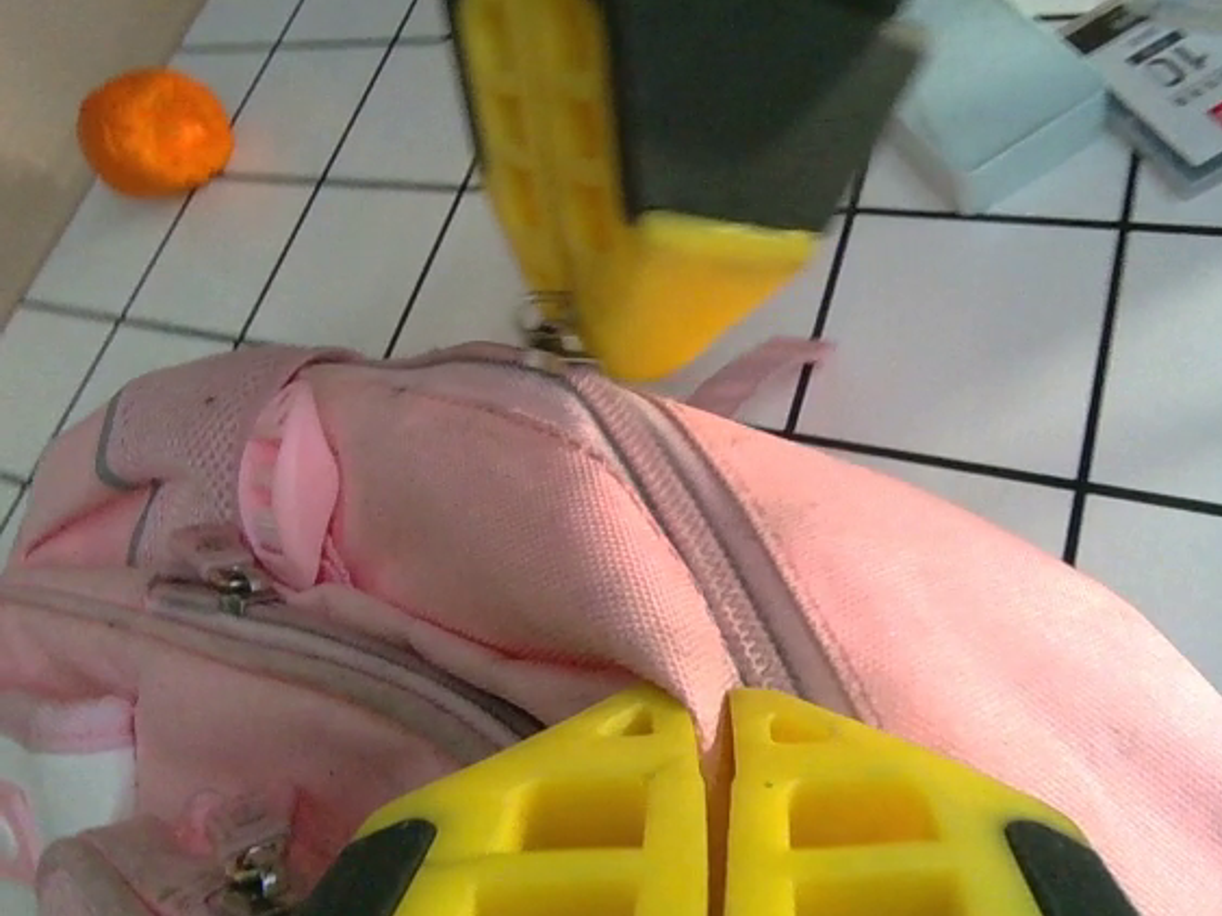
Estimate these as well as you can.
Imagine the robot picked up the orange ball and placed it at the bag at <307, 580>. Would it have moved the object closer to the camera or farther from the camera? closer
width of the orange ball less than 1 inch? No.
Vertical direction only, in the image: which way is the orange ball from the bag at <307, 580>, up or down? up
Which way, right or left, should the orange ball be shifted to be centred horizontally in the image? right
